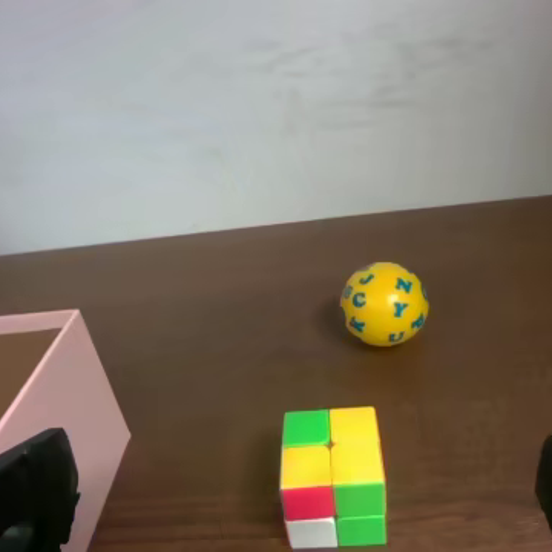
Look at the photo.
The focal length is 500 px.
> If the gripper moved a little to the right in this view, would it get closer to the ball?
yes
> Treating the picture as a map oriented with south at the top, which is further south: the colour cube near (333, 473) or the ball?
the ball
> If a flash went off at the camera, which object would its light reach first, the colour cube near (333, 473) or the ball?
the colour cube
> Is the ball most distant from the left or right edge of the photo?
left
